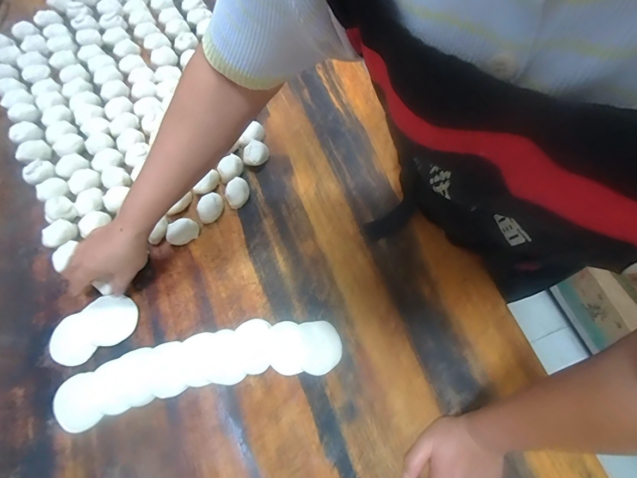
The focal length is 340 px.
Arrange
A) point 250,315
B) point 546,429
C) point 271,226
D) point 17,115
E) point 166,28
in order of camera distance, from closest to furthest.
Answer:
point 546,429 → point 250,315 → point 271,226 → point 17,115 → point 166,28

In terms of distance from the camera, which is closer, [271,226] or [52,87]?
[271,226]

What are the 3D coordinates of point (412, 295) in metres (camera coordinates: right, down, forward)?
(0.139, 0.084, 0.501)

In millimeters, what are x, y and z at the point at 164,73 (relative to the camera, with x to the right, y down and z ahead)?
(-297, -320, 652)

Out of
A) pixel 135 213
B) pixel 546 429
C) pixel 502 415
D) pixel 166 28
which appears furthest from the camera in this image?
pixel 166 28

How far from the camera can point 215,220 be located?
0.546 meters

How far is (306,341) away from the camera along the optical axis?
0.473 metres

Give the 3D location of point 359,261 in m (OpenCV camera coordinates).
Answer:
(0.063, 0.035, 0.524)

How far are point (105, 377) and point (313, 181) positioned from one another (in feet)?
1.378

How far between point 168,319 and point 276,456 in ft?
0.778

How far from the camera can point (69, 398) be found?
443 mm

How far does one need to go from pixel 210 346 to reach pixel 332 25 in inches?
16.03

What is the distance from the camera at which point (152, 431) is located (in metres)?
0.435

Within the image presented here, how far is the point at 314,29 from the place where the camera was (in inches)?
9.69

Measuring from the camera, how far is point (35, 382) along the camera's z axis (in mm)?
463

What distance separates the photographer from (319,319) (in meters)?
0.487

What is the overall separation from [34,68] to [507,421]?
96.4cm

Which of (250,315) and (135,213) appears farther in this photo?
(250,315)

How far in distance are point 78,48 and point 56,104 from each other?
0.156 m

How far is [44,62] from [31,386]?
0.613 metres

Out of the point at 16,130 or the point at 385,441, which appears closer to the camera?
the point at 385,441

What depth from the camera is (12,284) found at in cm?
52.4

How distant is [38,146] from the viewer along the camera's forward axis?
1.940 feet
